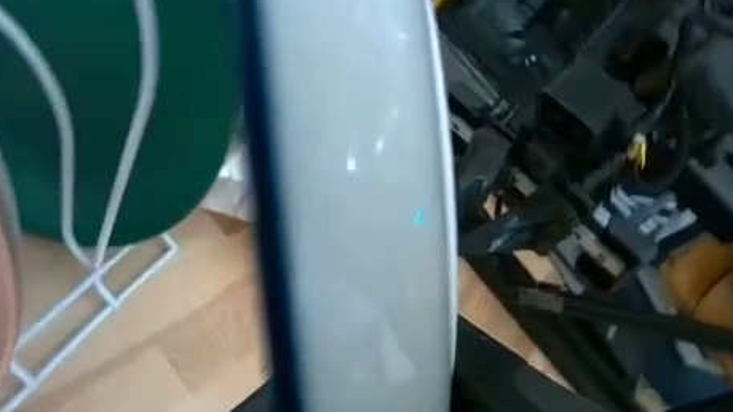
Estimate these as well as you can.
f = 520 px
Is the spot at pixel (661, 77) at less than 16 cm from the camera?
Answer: No
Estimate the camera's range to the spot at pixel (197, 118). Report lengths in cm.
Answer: 24.8 cm
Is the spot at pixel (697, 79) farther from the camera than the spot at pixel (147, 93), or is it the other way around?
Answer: The spot at pixel (697, 79)
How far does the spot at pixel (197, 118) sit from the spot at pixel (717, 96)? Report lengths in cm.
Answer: 30.7 cm
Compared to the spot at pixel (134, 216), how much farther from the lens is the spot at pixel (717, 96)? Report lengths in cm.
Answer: 5.1 cm
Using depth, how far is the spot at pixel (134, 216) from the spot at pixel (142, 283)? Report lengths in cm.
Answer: 10.3 cm
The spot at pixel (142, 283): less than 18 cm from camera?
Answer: No
